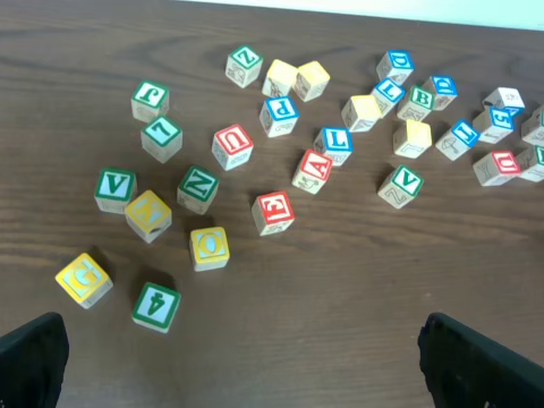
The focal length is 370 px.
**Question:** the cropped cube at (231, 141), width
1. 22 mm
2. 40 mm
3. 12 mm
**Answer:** 2

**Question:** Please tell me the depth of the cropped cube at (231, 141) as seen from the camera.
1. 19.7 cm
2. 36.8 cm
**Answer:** 2

